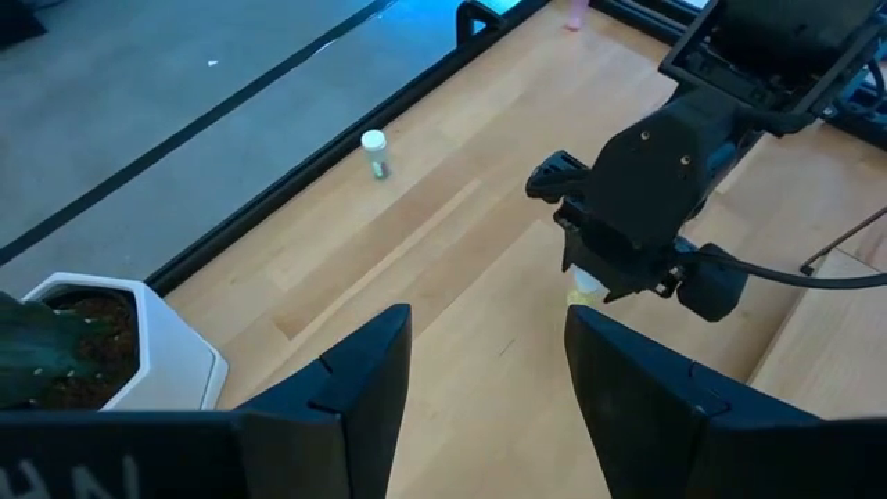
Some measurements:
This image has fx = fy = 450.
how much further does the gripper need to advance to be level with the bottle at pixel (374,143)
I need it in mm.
It's 428 millimetres.
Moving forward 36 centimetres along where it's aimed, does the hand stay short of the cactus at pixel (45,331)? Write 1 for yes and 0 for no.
0
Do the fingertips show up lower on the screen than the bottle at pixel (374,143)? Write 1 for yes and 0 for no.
1.
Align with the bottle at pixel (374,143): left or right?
That's left.
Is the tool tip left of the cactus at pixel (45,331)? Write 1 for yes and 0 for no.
0
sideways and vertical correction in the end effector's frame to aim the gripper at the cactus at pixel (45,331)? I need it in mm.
Go 284 millimetres left and 97 millimetres down.
